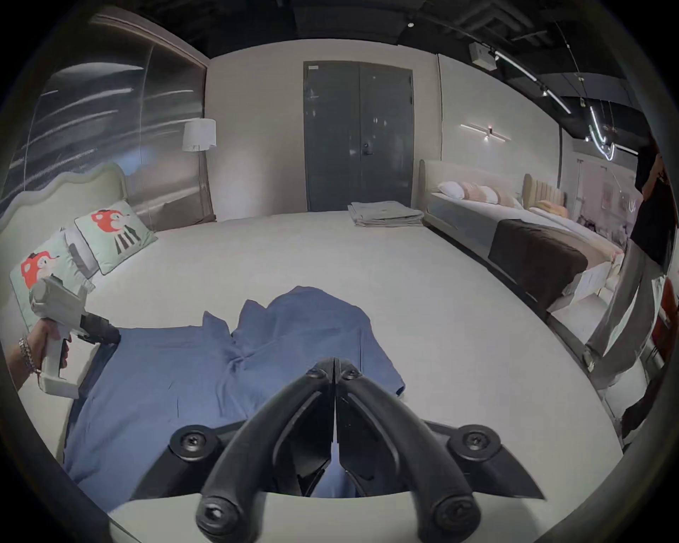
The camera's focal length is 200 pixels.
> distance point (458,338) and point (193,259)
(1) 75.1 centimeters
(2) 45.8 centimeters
1
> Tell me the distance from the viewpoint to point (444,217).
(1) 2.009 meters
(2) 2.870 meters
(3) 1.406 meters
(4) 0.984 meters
1
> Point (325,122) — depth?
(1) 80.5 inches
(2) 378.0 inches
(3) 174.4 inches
1
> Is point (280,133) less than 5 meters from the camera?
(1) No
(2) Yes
2
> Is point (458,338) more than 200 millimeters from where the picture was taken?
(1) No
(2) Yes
2
